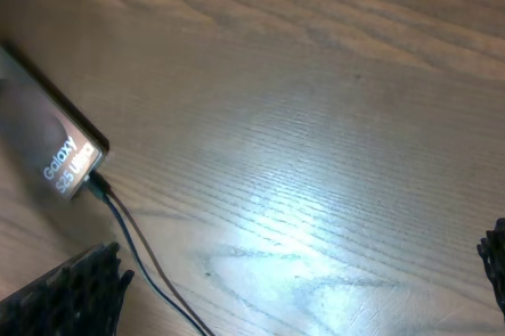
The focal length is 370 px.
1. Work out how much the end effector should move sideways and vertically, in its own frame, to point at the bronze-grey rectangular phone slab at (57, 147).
left 9.0 inches / down 3.8 inches
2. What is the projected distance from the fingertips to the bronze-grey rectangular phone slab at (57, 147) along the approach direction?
9.8 inches
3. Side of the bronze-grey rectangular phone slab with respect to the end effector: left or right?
left
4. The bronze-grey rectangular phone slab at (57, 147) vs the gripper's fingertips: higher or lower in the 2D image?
higher
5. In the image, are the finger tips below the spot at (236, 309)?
no
